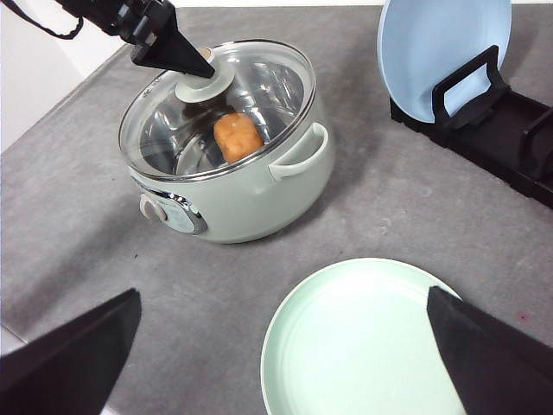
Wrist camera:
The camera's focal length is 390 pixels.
Depth estimate for the pot near (251,194), please. [cm] A rough figure will do. ~40 centimeters
Depth estimate for the plate near (364,346), please. [cm] A rough figure will do. ~37 centimeters
Depth estimate for the point at (494,239), please. [cm] A rough figure will do. ~41 centimeters
